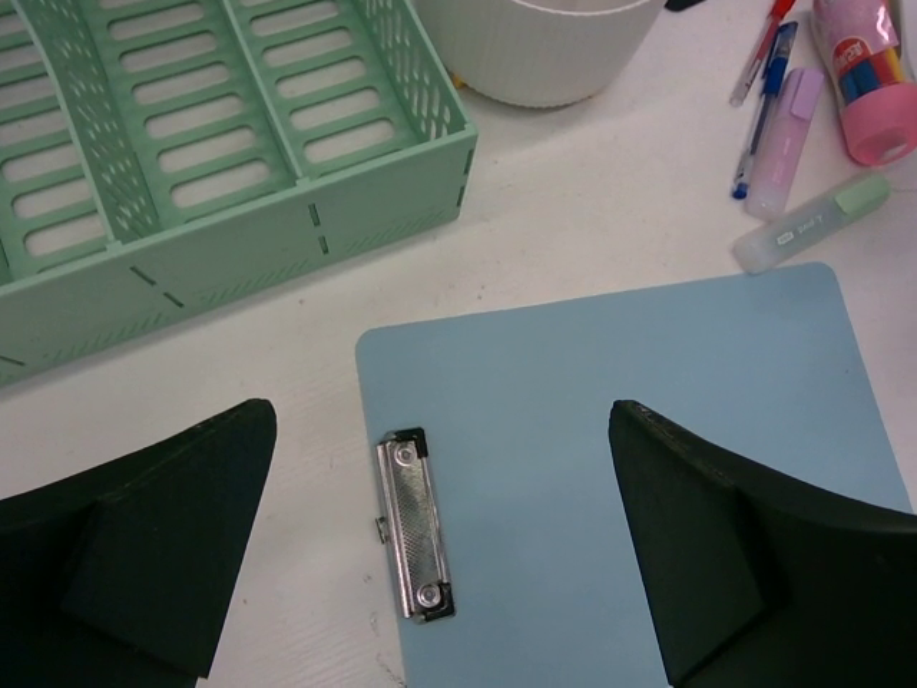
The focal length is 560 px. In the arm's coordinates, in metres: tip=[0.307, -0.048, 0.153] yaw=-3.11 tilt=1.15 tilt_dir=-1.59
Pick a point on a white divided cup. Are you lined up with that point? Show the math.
White divided cup: pixel (533, 53)
Spot straight below the gripper: (421, 456)
Error right in the picture ~ 0.054 m
Error up in the picture ~ 0.204 m
Picture right, in the arm's axes = (cos(yaw), sin(yaw)) = (cos(-3.11), sin(-3.11)) = (-1.000, -0.032)
Picture up, in the arm's axes = (-sin(yaw), cos(yaw)) = (0.032, -1.000)
Move = error right * picture right + error up * picture up = 0.054 * (-1.000, -0.032) + 0.204 * (0.032, -1.000) = (-0.047, -0.206) m
Goal = tip + move = (0.307, -0.048) + (-0.047, -0.206) = (0.260, -0.254) m
Distance to move = sqrt((-0.047)**2 + (-0.206)**2) = 0.211 m
Lined up (within 0.02 m)? 0.211 >= 0.02, so no
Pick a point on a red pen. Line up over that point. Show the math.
Red pen: pixel (747, 82)
Spot straight below the gripper: (421, 456)
Error right in the picture ~ 0.219 m
Error up in the picture ~ 0.251 m
Picture right, in the arm's axes = (cos(yaw), sin(yaw)) = (cos(-3.11), sin(-3.11)) = (-1.000, -0.032)
Picture up, in the arm's axes = (-sin(yaw), cos(yaw)) = (0.032, -1.000)
Move = error right * picture right + error up * picture up = 0.219 * (-1.000, -0.032) + 0.251 * (0.032, -1.000) = (-0.211, -0.258) m
Goal = tip + move = (0.307, -0.048) + (-0.211, -0.258) = (0.096, -0.306) m
Distance to move = sqrt((-0.211)**2 + (-0.258)**2) = 0.333 m
Lined up to begin with (within 0.02 m)? 0.333 >= 0.02, so no
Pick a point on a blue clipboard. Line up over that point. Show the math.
Blue clipboard: pixel (750, 361)
Spot straight below the gripper: (421, 456)
Error right in the picture ~ 0.199 m
Error up in the picture ~ 0.058 m
Picture right, in the arm's axes = (cos(yaw), sin(yaw)) = (cos(-3.11), sin(-3.11)) = (-1.000, -0.032)
Picture up, in the arm's axes = (-sin(yaw), cos(yaw)) = (0.032, -1.000)
Move = error right * picture right + error up * picture up = 0.199 * (-1.000, -0.032) + 0.058 * (0.032, -1.000) = (-0.197, -0.064) m
Goal = tip + move = (0.307, -0.048) + (-0.197, -0.064) = (0.110, -0.112) m
Distance to move = sqrt((-0.197)**2 + (-0.064)**2) = 0.207 m
Lined up to begin with (within 0.02 m)? 0.207 >= 0.02, so no
